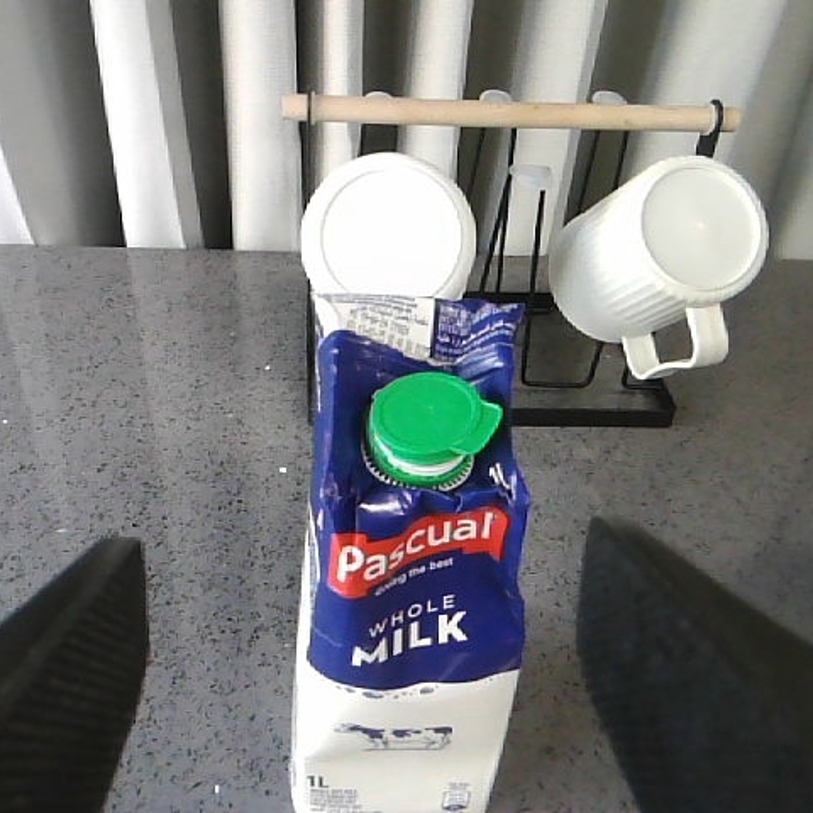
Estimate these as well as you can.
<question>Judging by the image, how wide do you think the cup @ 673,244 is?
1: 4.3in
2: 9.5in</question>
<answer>1: 4.3in</answer>
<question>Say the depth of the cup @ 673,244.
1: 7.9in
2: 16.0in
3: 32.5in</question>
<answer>2: 16.0in</answer>
